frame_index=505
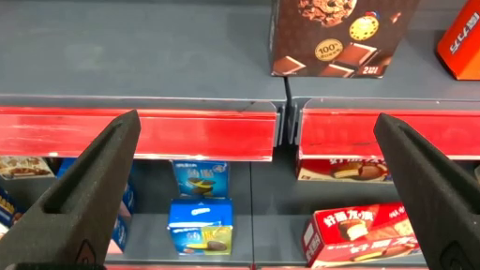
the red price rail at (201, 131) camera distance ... 0.232 metres
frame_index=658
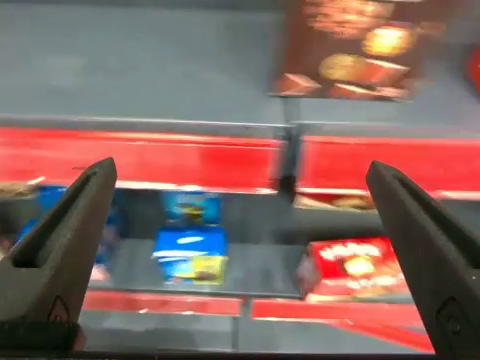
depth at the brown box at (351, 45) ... 0.196 metres
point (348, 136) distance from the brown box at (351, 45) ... 0.055 metres
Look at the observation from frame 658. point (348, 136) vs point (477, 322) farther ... Point (348, 136)
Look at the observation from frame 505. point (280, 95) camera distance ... 0.234 metres
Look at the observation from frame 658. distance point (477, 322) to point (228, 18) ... 0.280 metres
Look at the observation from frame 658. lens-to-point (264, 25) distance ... 0.281 metres
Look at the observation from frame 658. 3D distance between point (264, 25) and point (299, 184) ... 0.146 metres
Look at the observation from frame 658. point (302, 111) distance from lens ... 0.222 metres
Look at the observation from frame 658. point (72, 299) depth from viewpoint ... 0.083 metres
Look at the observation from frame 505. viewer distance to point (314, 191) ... 0.643 metres
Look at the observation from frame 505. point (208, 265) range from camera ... 0.556 metres
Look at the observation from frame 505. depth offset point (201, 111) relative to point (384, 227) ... -0.259 metres
